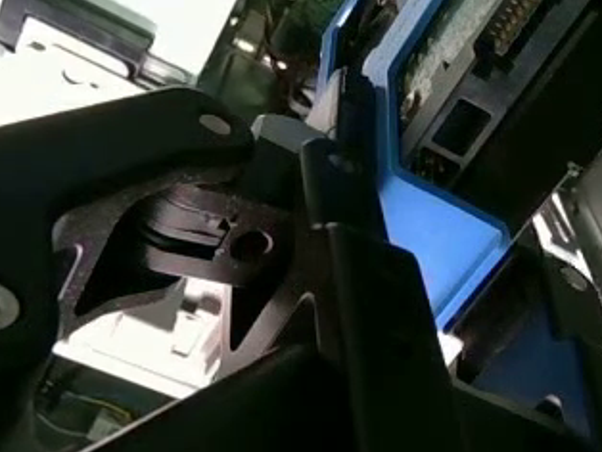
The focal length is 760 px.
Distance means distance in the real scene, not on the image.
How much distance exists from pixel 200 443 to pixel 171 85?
0.270m

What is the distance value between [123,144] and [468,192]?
2.52 inches

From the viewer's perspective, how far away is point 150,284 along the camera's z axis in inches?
4.28

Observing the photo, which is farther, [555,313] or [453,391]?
[555,313]

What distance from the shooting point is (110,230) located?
3.85 inches

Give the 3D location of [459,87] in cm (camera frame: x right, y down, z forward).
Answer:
(2.7, -2.4, 12.7)

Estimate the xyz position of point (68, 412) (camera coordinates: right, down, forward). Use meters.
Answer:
(-0.556, 0.448, 1.885)

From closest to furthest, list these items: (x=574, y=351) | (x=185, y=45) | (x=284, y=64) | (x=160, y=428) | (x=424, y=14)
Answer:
(x=160, y=428) < (x=574, y=351) < (x=424, y=14) < (x=185, y=45) < (x=284, y=64)

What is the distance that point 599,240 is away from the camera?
0.432 meters

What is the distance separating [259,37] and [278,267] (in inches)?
13.24

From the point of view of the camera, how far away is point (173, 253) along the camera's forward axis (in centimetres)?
10.9

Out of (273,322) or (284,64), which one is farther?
(284,64)

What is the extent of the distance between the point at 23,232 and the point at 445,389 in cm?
4.7

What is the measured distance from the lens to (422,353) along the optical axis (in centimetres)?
8.4

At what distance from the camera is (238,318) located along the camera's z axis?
4.39 inches

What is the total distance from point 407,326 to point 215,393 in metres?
0.023

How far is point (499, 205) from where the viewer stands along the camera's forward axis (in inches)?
5.28

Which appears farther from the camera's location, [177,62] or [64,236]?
[177,62]

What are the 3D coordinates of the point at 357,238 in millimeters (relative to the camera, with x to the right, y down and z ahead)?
(7, 2, 97)

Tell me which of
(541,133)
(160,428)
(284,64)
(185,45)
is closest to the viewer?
(160,428)

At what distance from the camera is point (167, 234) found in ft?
0.353

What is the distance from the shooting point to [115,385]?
181.1cm

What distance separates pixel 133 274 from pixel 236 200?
17mm
